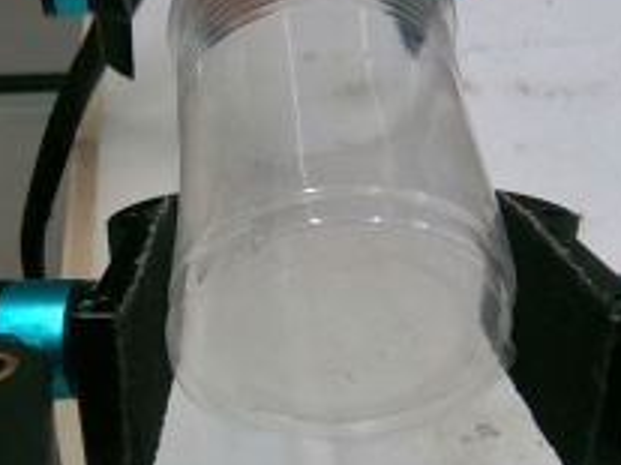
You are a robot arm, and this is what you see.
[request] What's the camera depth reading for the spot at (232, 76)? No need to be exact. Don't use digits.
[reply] One hundred millimetres.
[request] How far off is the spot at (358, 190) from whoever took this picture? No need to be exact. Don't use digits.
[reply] Eighty-two millimetres.
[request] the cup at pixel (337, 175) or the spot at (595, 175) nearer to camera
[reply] The cup at pixel (337, 175).
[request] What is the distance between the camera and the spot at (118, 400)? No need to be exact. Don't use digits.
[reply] Seventy-seven millimetres.
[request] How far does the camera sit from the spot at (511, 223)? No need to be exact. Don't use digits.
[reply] Ninety-nine millimetres.
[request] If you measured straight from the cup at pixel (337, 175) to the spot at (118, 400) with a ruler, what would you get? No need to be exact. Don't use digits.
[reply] Thirty-eight millimetres.
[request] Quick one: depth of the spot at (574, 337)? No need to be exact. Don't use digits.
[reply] Eighty-four millimetres.
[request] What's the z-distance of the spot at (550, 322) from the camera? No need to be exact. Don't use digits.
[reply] Eighty-nine millimetres.
